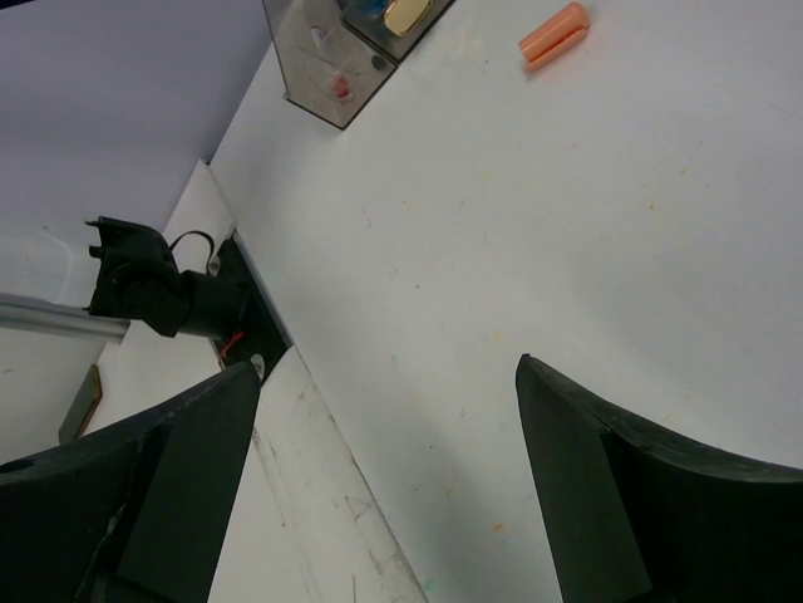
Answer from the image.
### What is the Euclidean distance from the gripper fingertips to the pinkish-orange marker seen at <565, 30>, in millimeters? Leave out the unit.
252

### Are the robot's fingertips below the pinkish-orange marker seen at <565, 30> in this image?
yes

